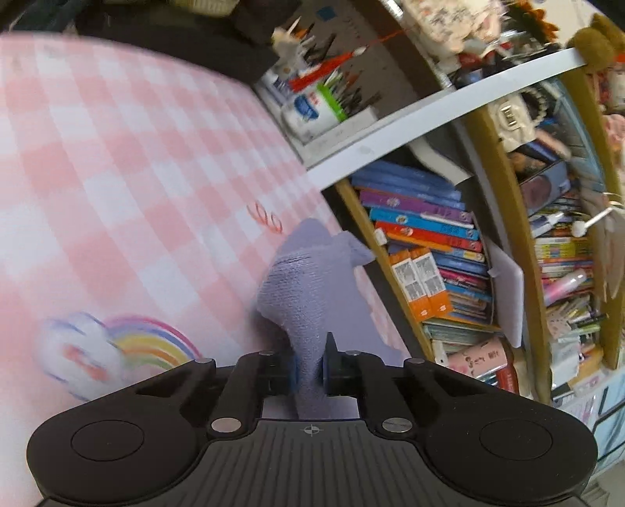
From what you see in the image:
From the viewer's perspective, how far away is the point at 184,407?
0.065 metres

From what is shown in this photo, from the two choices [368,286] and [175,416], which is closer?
[175,416]

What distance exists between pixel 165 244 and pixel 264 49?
391mm

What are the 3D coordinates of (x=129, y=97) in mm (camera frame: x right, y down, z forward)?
(-124, -117, 143)

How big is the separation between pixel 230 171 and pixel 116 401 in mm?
213

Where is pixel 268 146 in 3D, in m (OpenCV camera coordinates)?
(-0.058, -0.160, 0.353)

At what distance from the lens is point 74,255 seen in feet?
0.281

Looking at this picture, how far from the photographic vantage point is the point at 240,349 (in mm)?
154

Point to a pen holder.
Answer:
(320, 97)

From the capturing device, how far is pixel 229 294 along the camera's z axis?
0.546ft

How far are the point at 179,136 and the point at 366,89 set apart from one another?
1.827 feet

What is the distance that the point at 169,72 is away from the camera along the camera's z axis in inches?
7.87

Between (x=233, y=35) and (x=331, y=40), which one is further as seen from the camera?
(x=331, y=40)

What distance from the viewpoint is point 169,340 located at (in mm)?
114

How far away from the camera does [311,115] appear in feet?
1.560

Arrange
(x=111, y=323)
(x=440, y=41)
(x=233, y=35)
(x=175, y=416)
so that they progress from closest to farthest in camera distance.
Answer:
(x=175, y=416) → (x=111, y=323) → (x=233, y=35) → (x=440, y=41)

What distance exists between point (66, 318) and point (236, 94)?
365 mm

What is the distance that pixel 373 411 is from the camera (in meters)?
0.065
